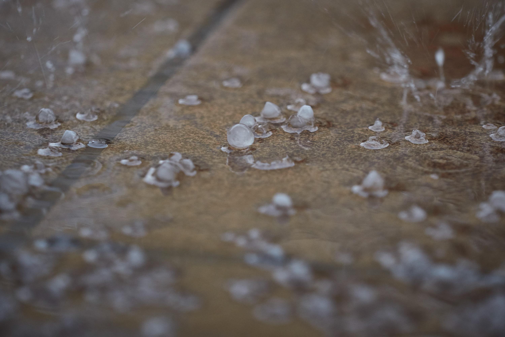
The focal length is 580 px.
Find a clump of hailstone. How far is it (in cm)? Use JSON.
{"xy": [169, 171], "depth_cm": 21.9}
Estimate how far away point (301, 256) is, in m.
0.191
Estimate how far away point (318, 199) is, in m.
0.213
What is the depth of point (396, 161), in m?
0.233
